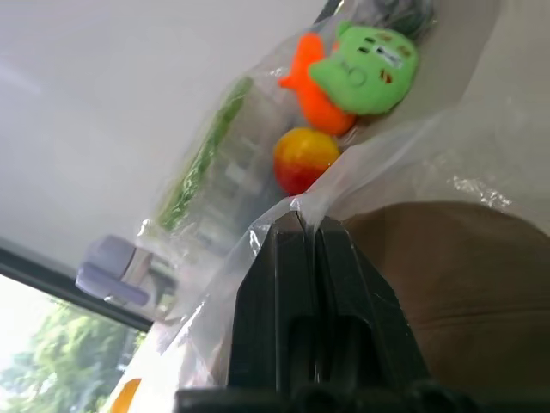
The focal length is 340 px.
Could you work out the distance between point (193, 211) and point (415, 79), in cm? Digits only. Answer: 24.5
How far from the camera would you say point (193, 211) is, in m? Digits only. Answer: 0.334
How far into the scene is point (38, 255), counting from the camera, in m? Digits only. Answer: 0.825
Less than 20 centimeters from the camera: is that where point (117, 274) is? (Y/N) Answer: N
